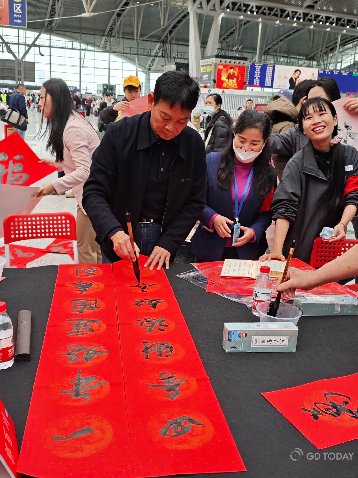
whats closer to the camera the calligraphy brush @ x=278, y=296 or the blue lanyard -> The calligraphy brush is nearer.
how far between the calligraphy brush @ x=278, y=296 and the blue lanyard @ x=244, y=193
Report lengths in feet. -> approx 3.0 feet
At what distance from the camera does the white face mask @ x=245, y=154 appear, in feet? -> Maybe 10.1 feet.
